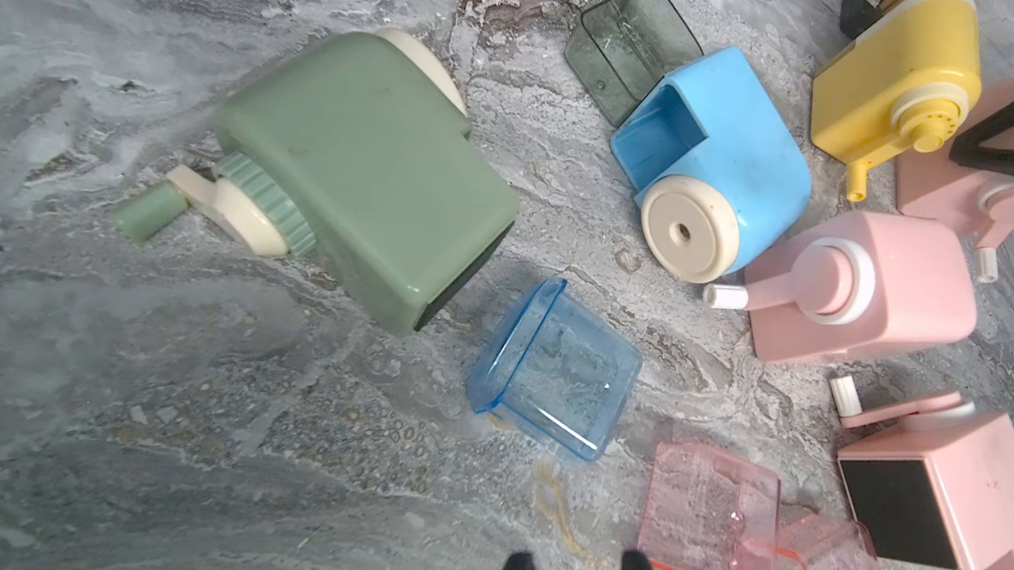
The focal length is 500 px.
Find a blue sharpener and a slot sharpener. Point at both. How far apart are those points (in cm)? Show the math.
Blue sharpener: pixel (718, 161), depth ~ 21.0 cm
Slot sharpener: pixel (959, 485), depth ~ 22.4 cm
Offset in the image plane ~ 17.3 cm
Depth offset = 22.4 - 21.0 = 1.4 cm
Distance = sqrt(offset in the image plane**2 + depth offset**2) = sqrt(17.3**2 + 1.4**2) = 17.4 cm
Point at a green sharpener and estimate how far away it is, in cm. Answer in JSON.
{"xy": [369, 177], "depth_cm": 14.7}
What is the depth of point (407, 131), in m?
0.155
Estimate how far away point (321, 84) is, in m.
0.150
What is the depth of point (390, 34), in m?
0.167
